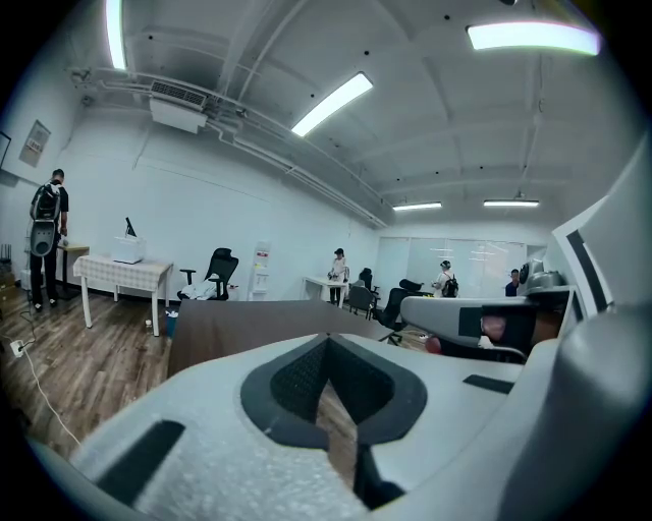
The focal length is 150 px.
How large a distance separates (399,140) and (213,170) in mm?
3470

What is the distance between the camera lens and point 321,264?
3.837 meters

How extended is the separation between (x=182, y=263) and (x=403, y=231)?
18.051 feet

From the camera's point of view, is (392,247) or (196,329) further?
(392,247)

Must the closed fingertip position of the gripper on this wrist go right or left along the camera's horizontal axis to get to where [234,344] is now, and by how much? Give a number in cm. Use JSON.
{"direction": "left", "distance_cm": 37.7}

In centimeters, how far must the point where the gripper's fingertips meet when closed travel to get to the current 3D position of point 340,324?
95.5

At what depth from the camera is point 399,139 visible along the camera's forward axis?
241.3 centimetres

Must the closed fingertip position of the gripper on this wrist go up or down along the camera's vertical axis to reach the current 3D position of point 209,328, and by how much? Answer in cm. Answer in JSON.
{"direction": "down", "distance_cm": 26.7}

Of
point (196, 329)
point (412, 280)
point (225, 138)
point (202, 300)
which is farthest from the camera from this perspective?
point (412, 280)

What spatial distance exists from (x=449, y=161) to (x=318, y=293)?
435.3 cm

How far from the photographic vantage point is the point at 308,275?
3.585 metres

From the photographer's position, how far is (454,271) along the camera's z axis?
133.45 inches

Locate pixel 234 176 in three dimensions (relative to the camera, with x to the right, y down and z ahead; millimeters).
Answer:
(-1606, -1453, 2302)

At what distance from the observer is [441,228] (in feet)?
12.302

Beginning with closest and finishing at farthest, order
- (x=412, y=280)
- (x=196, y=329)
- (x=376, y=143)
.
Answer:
1. (x=196, y=329)
2. (x=376, y=143)
3. (x=412, y=280)

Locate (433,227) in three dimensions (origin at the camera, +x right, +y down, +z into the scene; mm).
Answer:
(3137, -913, 3924)

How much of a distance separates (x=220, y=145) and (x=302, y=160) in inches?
64.19

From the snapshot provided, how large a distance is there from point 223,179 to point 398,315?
355.7 cm

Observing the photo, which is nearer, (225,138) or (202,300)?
(202,300)

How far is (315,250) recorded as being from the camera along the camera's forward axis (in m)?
3.665

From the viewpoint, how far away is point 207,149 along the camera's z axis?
188.6 centimetres

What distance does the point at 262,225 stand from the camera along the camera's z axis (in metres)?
2.753

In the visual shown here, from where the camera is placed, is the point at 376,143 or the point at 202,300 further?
the point at 376,143

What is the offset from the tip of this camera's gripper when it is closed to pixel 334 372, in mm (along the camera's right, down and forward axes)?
(-2, 19, -26)

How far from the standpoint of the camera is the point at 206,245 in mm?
2124

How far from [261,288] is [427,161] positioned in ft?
14.249

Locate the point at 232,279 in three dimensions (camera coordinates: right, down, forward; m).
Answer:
(-1.632, 0.365, 2.455)
